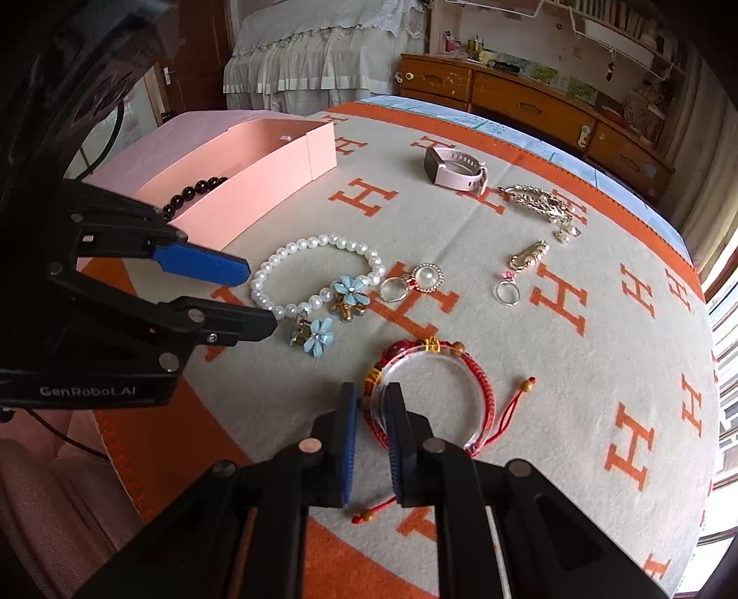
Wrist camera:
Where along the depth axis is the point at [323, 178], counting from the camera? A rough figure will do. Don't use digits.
Nine inches.
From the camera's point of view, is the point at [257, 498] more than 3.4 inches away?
No.
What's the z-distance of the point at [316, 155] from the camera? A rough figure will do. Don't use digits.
Nine inches.
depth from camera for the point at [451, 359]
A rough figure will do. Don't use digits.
Five inches.
